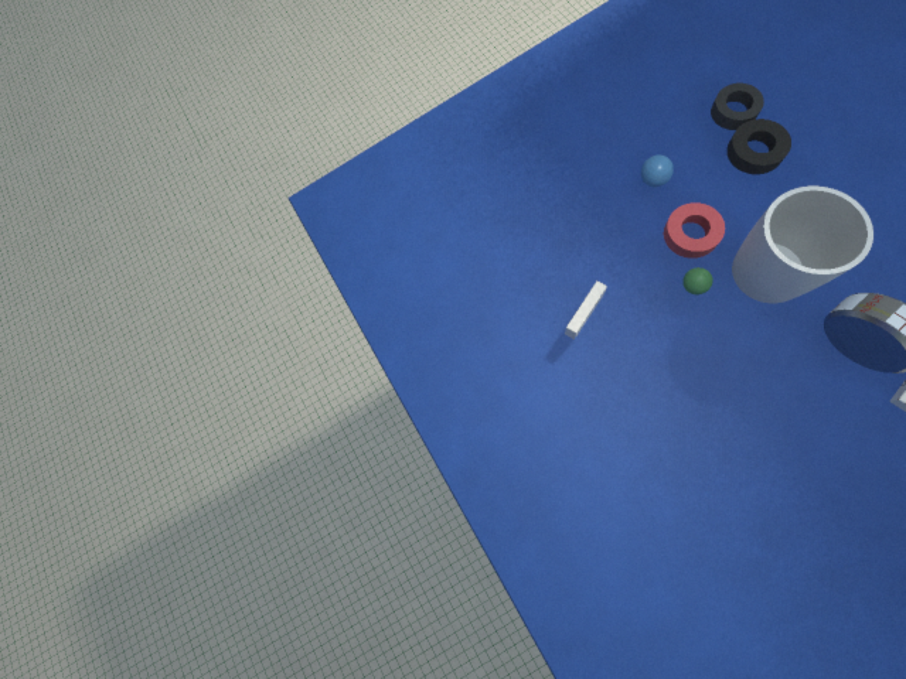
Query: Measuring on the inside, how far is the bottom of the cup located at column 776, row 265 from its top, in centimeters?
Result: About 10 cm.
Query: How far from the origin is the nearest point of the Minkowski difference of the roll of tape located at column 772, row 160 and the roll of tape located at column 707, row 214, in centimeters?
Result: About 8 cm.
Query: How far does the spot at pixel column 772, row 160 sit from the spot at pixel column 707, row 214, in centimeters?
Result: About 10 cm.
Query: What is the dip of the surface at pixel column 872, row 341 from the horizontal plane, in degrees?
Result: About 90 degrees.
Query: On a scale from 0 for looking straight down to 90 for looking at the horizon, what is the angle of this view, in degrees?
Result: About 18 degrees.
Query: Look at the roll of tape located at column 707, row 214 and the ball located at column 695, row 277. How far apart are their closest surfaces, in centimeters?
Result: About 2 cm.
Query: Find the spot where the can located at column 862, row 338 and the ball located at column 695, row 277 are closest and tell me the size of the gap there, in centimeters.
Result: About 11 cm.
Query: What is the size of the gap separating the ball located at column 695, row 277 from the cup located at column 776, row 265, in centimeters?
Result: About 3 cm.
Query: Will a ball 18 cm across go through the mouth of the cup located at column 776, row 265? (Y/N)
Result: N.
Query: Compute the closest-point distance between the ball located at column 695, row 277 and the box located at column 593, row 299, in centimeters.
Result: About 9 cm.
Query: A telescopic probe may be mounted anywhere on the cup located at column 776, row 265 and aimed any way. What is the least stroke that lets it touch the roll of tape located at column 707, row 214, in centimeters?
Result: About 2 cm.
